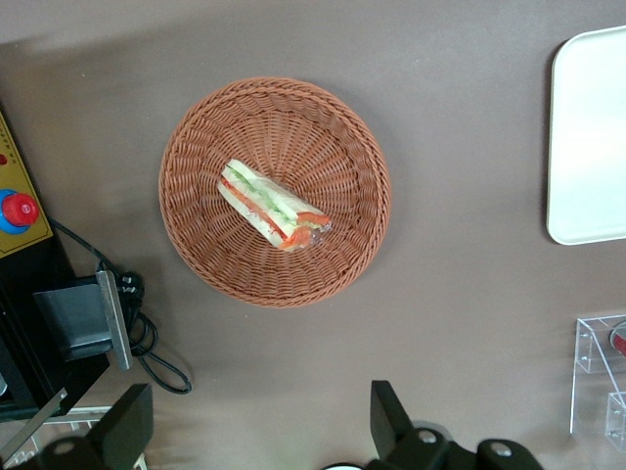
**How much distance lies between pixel x=163, y=56 and pixel x=354, y=405, point to point? (in millimeters) Use a full sentence.**
A straight line from pixel x=163, y=56 to pixel x=354, y=405 would be 593 mm long.

**Out of pixel x=354, y=405 and pixel x=163, y=56, which is closer in? Use a full sentence.**
Measured from the camera, the closer of pixel x=354, y=405 and pixel x=163, y=56 is pixel x=163, y=56.

**How far back is pixel x=178, y=366 relative to pixel x=274, y=255, as seen by the camera? (in millimeters) Use a full sentence.**
Measured from the camera, pixel x=178, y=366 sits behind pixel x=274, y=255 by 89 mm.

**Estimate the real-world distance between pixel x=274, y=255 and pixel x=178, y=366. (in millimeters) Use a full sentence.**
The distance separating pixel x=274, y=255 and pixel x=178, y=366 is roughly 268 mm.

**Now determine: pixel x=553, y=97 or pixel x=333, y=394, which is farther from the camera? Use a full sentence.**
From the camera's viewpoint, the farther of pixel x=553, y=97 and pixel x=333, y=394 is pixel x=333, y=394.

